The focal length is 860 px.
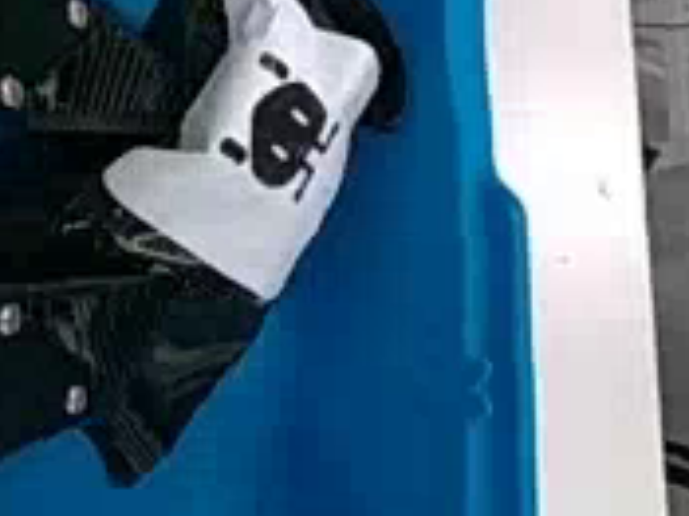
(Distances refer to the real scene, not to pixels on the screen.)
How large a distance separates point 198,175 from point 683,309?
181.7cm

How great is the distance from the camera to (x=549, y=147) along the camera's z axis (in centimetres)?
34.9

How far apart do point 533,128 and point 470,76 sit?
0.13 meters

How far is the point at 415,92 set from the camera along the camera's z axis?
0.22 m

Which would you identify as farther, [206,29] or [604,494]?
[604,494]

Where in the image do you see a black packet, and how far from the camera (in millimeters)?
[281,135], 190 millimeters

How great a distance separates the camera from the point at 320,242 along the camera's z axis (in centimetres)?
24.4

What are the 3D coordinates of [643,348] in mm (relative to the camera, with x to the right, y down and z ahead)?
(135, 41, 376)

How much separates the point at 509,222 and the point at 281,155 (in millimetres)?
60

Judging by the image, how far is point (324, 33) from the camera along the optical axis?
201mm

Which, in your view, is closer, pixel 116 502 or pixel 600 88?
pixel 116 502

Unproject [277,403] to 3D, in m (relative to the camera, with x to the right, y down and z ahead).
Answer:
(-0.018, 0.041, 0.251)

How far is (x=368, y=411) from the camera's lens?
22.8 centimetres

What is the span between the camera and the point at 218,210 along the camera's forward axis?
0.19 m

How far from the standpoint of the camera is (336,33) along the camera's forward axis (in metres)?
0.20

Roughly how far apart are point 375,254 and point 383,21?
61mm

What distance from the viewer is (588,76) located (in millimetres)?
372

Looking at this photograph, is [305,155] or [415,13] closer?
[305,155]
